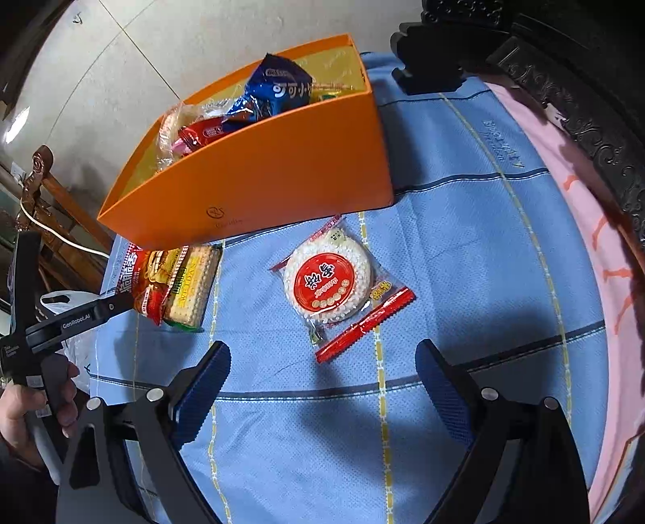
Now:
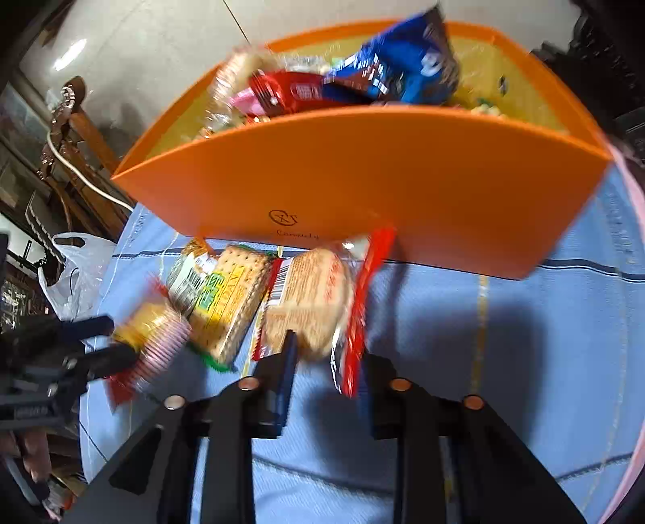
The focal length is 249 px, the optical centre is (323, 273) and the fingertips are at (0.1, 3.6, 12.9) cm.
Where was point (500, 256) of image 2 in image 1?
[364, 195]
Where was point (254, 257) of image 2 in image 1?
[204, 248]
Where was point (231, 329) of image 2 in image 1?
[195, 299]
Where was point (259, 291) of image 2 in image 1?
[210, 270]
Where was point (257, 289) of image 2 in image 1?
[209, 268]
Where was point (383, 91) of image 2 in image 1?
[260, 114]
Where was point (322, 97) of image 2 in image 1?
[223, 131]
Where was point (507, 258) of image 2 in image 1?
[370, 194]
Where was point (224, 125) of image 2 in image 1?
[169, 164]
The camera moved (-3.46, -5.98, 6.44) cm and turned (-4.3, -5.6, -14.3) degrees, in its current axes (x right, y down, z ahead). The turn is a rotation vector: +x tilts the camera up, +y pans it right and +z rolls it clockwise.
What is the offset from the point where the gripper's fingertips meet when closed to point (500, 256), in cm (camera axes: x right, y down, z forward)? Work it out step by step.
Same point in image 1: (364, 195)
Lens distortion: too large to triangulate
Depth ≈ 11.6 cm
Right of the camera ≈ 10.1 cm
Down from the camera ≈ -1.0 cm
From the fingertips = (right, down, depth) - fingertips = (10.1, -1.0, 11.6) - (0.1, 3.6, 12.9) = (10.0, -4.6, -1.3) cm
If I closed now, would that point be between the fingertips? no
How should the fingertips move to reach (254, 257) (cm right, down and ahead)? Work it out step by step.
Same point in image 1: (204, 248)
Lens distortion: too large to triangulate
Depth ≈ 17.7 cm
Right of the camera ≈ -5.1 cm
Down from the camera ≈ -1.2 cm
From the fingertips = (right, down, depth) - fingertips = (-5.1, -1.2, 17.7) - (0.1, 3.6, 12.9) = (-5.2, -4.8, 4.8) cm
If I closed now, would that point be between the fingertips? no
